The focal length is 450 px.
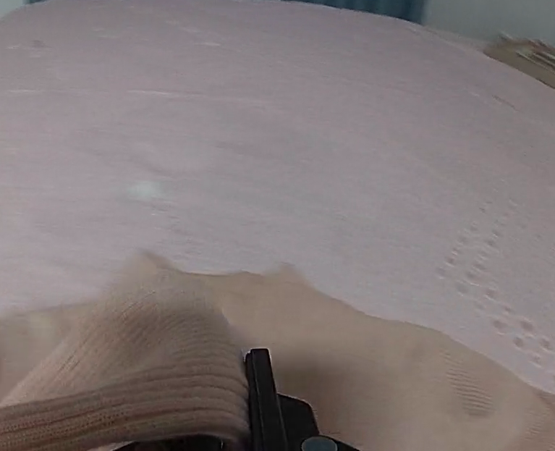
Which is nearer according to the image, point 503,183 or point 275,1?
point 503,183

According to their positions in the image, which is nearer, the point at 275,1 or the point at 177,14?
the point at 177,14

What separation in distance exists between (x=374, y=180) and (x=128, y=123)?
31.6 centimetres

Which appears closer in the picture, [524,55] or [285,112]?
[285,112]

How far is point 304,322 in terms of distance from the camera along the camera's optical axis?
0.308 m

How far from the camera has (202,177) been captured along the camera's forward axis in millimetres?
465

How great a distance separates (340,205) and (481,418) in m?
0.255

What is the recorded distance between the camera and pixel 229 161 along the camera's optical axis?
1.634ft

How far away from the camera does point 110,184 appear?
43.6 centimetres

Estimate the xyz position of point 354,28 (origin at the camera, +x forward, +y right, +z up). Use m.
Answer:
(1.171, 0.226, 0.556)

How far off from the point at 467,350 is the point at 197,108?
463mm

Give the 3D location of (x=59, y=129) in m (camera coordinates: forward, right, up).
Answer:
(0.521, -0.278, 0.128)

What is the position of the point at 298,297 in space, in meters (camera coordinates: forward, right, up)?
(0.330, 0.016, -0.054)

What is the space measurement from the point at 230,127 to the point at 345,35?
2.197 ft

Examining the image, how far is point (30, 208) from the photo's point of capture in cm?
39.1

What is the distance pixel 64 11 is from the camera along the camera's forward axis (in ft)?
3.583

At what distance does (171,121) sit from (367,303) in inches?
14.14

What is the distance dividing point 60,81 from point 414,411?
0.693 meters

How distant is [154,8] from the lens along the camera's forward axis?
112.3 cm

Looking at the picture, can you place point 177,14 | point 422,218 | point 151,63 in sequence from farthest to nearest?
point 177,14 → point 151,63 → point 422,218

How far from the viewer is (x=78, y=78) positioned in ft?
2.185

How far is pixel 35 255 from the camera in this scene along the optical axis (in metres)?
0.343

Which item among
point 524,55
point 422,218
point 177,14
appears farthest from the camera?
point 524,55
